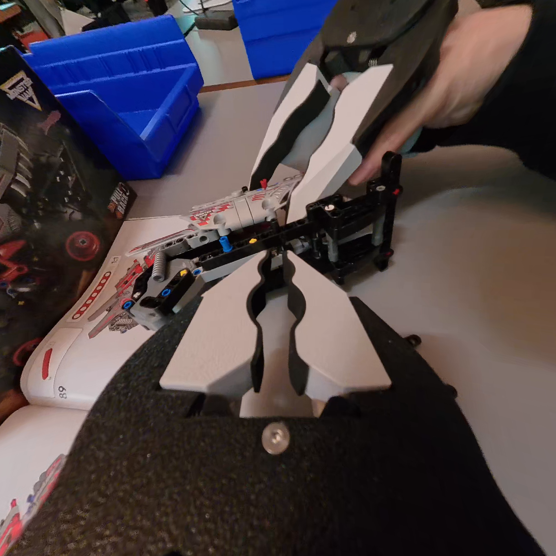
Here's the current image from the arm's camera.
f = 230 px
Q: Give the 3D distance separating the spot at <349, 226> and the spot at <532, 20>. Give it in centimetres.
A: Just about 14.0 cm.
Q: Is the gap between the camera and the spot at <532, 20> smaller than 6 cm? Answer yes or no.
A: no
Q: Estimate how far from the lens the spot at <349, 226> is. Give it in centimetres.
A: The spot at <349, 226> sits about 13.6 cm away.
